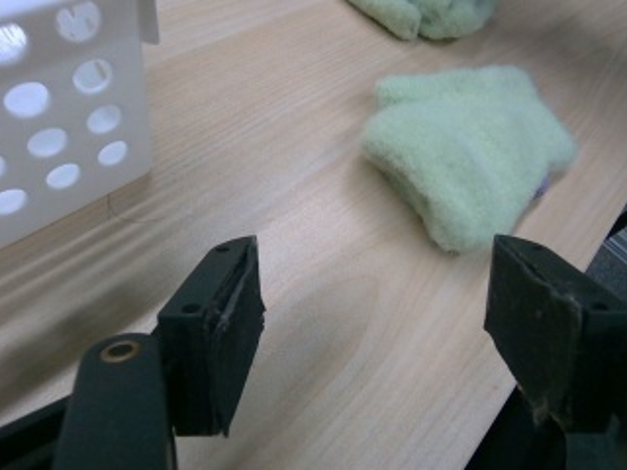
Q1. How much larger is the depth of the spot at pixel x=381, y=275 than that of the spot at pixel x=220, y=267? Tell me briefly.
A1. Something like 7.0 centimeters.

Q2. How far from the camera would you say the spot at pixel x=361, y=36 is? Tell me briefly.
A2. Around 22.5 centimeters.

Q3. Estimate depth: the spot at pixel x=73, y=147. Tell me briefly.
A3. Roughly 11.9 centimeters.

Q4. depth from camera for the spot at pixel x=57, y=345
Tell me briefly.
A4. Close to 12.5 centimeters.

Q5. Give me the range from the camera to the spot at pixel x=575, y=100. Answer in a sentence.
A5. I'd say 23.9 centimeters.

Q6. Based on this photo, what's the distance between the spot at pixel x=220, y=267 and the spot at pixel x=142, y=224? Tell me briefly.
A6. Looks like 7.3 centimeters.

